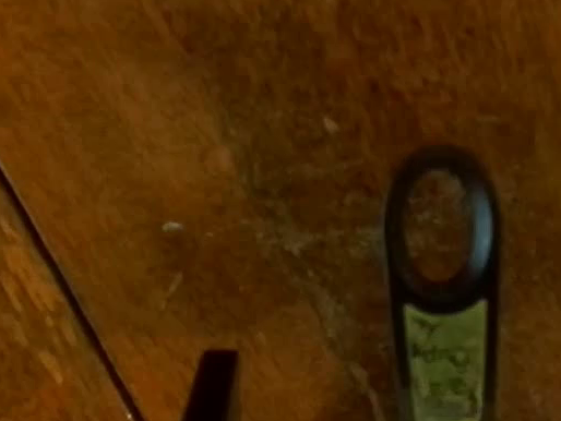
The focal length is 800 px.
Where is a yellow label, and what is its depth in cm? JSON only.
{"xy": [444, 335], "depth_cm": 16.1}
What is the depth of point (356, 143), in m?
0.187
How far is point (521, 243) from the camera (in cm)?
19.5
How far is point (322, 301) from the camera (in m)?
0.197
